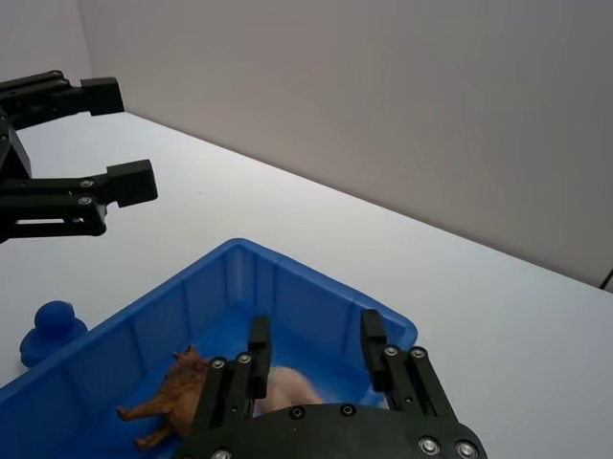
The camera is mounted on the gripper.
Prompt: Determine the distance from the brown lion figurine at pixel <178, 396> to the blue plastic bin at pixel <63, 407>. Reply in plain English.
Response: Around 7.1 centimeters.

